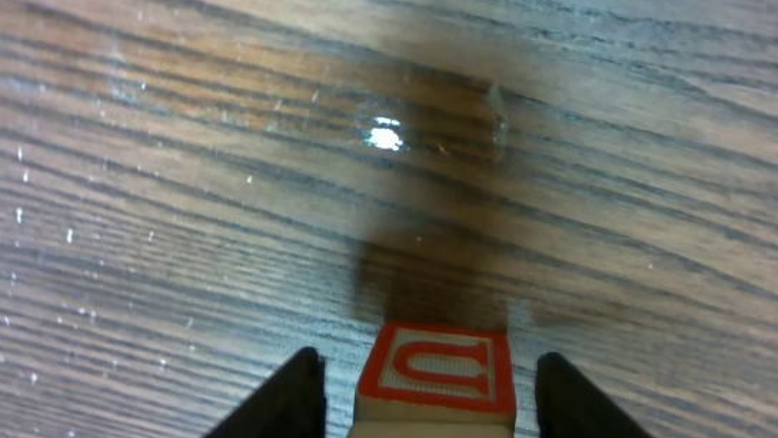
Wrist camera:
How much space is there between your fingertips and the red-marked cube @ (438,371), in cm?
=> The fingertips are 0.3 centimeters from the red-marked cube @ (438,371).
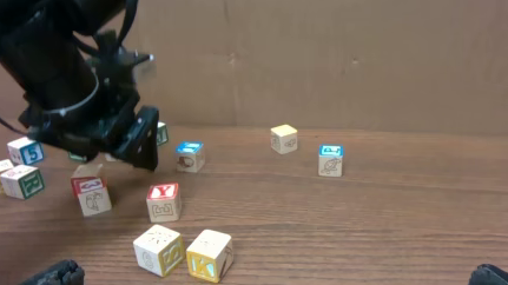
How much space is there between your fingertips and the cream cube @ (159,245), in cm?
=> The fingertips are 27.0 centimeters from the cream cube @ (159,245).
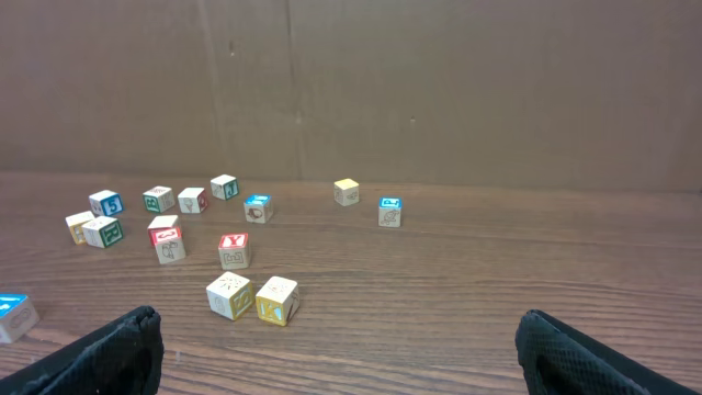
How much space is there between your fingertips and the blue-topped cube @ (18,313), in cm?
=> The fingertips are 38.9 centimeters from the blue-topped cube @ (18,313).
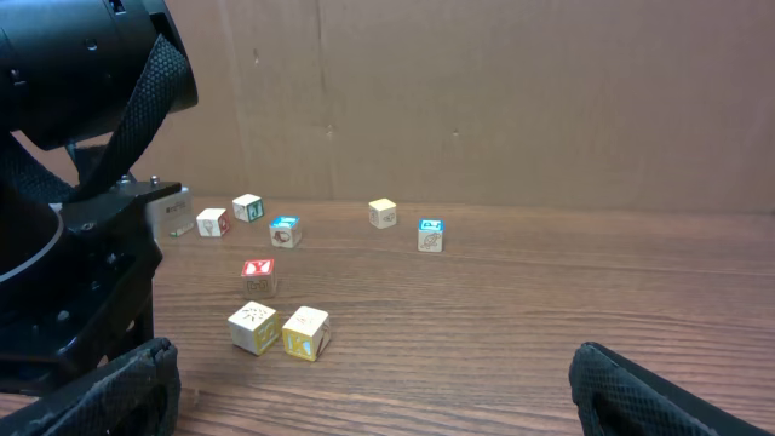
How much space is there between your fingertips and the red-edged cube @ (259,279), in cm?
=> The fingertips are 33.5 centimeters from the red-edged cube @ (259,279).
